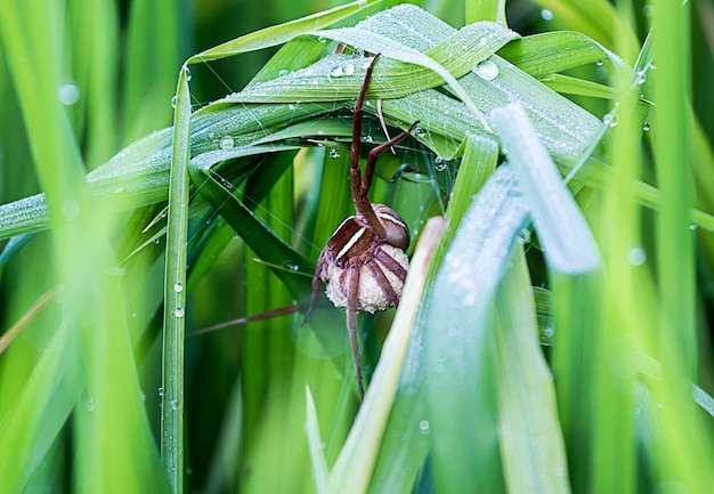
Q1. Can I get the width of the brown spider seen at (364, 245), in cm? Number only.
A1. 1.1

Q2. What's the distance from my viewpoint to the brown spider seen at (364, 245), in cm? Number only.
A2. 14.0

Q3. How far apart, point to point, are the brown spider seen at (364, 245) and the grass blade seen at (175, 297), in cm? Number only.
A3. 2.7

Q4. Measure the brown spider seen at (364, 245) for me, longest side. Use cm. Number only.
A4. 4.7

